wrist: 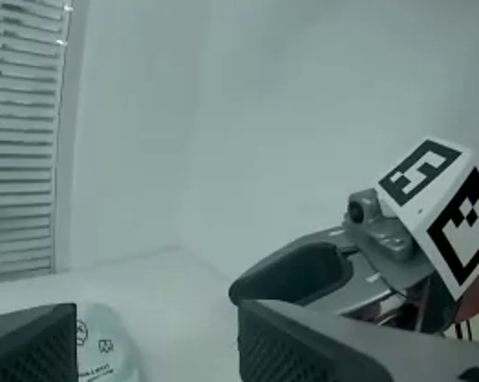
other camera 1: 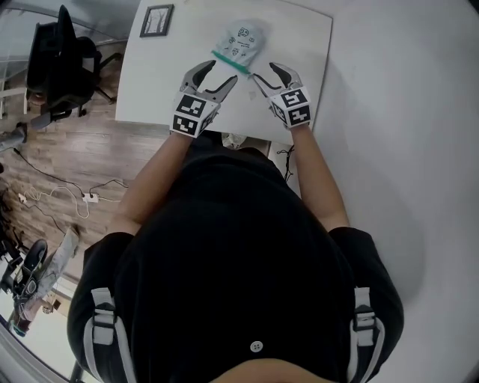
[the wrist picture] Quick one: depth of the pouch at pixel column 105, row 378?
around 10.0 inches

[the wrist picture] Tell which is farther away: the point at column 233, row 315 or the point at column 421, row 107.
the point at column 233, row 315

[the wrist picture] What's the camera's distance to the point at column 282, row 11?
around 18.2 inches

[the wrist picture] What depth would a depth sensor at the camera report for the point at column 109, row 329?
around 11.8 inches

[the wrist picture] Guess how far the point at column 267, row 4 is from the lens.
around 18.8 inches

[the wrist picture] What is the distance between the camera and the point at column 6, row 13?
around 11.2 inches

